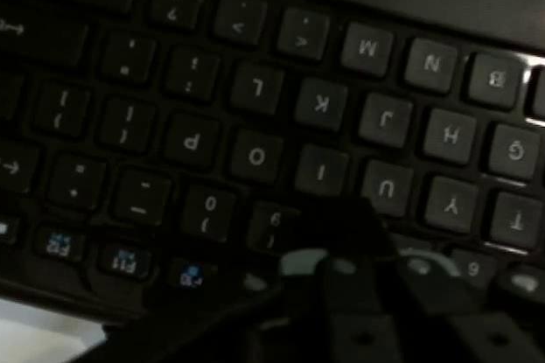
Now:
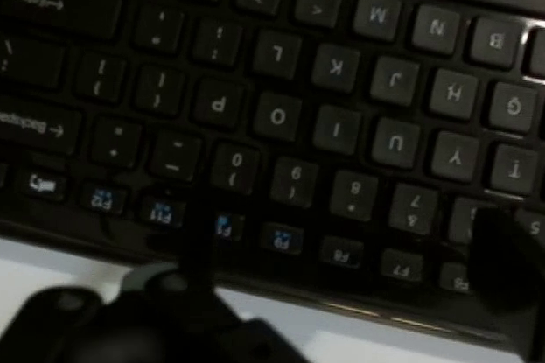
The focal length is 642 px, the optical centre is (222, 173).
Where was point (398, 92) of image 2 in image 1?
[389, 132]
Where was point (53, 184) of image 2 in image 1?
[5, 227]
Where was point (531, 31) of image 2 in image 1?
[534, 69]
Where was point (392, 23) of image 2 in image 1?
[383, 57]
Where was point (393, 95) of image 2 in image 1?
[384, 136]
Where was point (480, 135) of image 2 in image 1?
[479, 181]
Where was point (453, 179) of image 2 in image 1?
[449, 230]
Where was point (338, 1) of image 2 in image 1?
[324, 32]
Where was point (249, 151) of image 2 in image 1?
[224, 194]
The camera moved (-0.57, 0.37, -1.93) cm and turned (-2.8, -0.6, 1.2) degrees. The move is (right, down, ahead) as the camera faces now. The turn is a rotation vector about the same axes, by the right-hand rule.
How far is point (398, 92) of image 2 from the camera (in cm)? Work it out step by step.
Match in image 1: (389, 132)
Lens distortion: small
Without the rotation = (389, 132) rotated by (2.8, 0.6, -1.2) degrees = (396, 97)
Shift in y = 97 − 92 = 5 px, too small to triangulate
Depth ≈ 20.0 cm
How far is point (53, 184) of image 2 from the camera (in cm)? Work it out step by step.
Match in image 1: (5, 227)
Lens distortion: small
Without the rotation = (5, 227) rotated by (2.8, 0.6, -1.2) degrees = (14, 200)
Shift in x = 14 − 53 = -39 px
Pixels from centre = 14 − 222 = -208 px
Depth = (focal length × move right − pixels from centre × move ahead) / shift = (642 × (-0.57) − (-208) × (-1.93)) / (-39) = (-365.94 − 401.44) / (-39) = -767.38 / (-39) = 19.7 cm
